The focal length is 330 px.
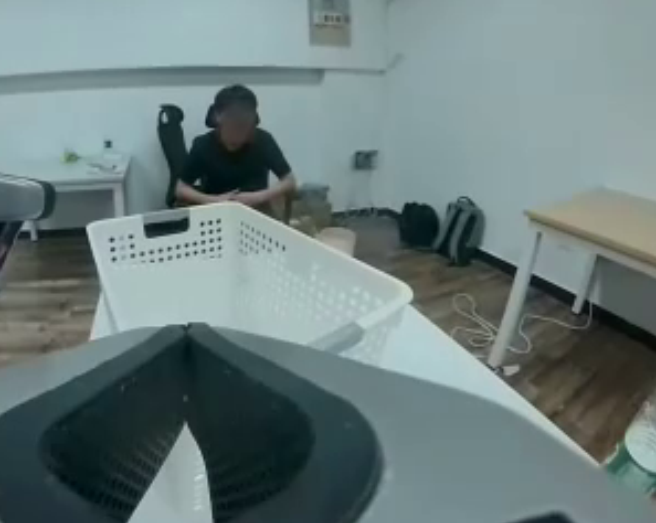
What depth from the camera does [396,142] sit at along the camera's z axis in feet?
10.891

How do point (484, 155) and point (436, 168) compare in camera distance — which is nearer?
point (484, 155)

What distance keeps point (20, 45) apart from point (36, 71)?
0.891 feet

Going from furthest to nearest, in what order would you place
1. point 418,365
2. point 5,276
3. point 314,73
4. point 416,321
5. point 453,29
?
point 314,73 → point 453,29 → point 5,276 → point 416,321 → point 418,365

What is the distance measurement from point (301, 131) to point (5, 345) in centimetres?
281.5

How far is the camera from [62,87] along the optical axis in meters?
1.823

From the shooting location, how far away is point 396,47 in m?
2.970

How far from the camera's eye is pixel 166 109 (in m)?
2.124

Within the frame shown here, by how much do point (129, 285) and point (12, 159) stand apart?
2.732 meters

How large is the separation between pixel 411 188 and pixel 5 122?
373.8 cm

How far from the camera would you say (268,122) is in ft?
9.192

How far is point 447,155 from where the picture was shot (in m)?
2.906

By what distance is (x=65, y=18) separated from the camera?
1556 millimetres

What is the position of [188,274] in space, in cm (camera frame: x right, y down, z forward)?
(-22.8, 3.0, 54.3)

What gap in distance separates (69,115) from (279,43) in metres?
1.953

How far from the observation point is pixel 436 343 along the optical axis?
64.2 centimetres

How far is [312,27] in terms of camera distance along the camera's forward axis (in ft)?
8.518

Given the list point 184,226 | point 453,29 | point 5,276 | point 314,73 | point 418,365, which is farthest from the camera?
point 314,73

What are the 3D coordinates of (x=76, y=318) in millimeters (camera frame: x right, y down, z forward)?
(-1332, 405, 1546)

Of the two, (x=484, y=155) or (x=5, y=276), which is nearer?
(x=5, y=276)

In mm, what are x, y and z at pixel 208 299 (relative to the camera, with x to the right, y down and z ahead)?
(-203, 73, 582)

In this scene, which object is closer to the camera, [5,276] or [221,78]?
[5,276]

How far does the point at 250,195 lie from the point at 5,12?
2.538 meters
